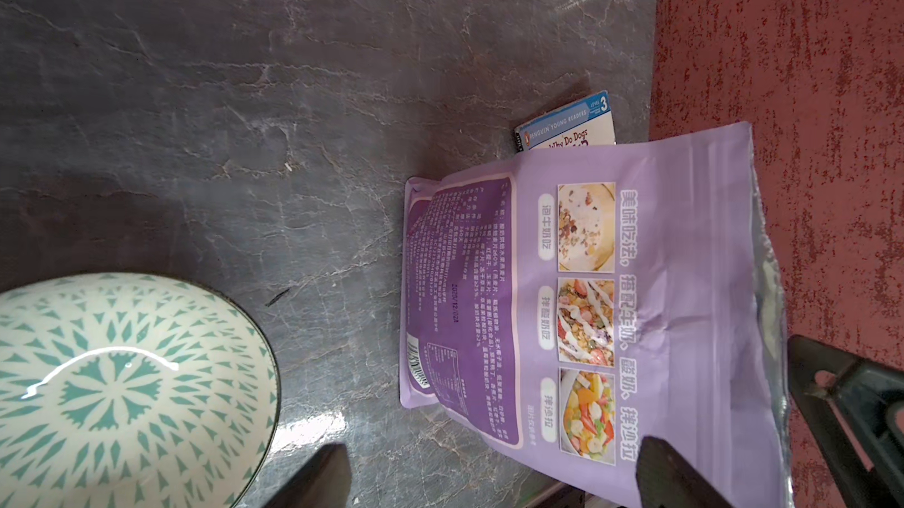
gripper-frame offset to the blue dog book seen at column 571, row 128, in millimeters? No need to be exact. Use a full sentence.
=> The arm brings its fingertips to the blue dog book seen at column 571, row 128 by translating the gripper 86 millimetres right, 12 millimetres up and 361 millimetres forward.
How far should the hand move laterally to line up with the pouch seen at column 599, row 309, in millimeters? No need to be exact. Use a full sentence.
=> Lining my fingers up with the pouch seen at column 599, row 309 takes a sideways move of 49 millimetres right.
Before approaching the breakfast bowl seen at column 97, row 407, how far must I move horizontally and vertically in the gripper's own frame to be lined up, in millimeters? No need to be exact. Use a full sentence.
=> Aligning the claw with the breakfast bowl seen at column 97, row 407 in the gripper's frame takes 180 millimetres left and 49 millimetres down.
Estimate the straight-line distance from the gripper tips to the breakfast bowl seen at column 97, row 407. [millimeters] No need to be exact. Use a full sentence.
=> From the end effector fingertips to the breakfast bowl seen at column 97, row 407 it is 195 millimetres.
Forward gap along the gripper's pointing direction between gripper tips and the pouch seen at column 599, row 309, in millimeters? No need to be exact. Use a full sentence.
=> The pouch seen at column 599, row 309 lies ahead of the gripper tips, along the gripper axis, by 81 millimetres.
